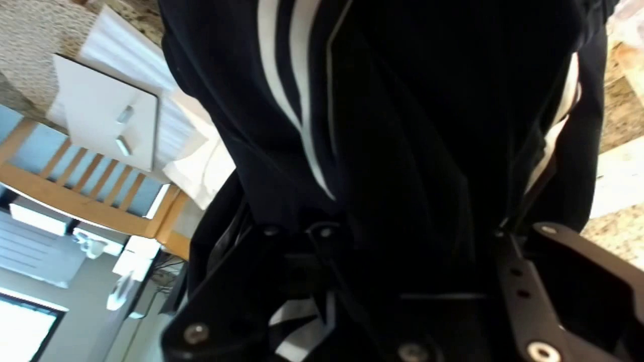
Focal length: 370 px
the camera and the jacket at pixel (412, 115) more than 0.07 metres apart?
yes

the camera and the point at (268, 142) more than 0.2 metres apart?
no

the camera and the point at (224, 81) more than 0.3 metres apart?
no

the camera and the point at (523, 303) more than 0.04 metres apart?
yes

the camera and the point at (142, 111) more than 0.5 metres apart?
yes

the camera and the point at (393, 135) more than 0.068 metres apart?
yes

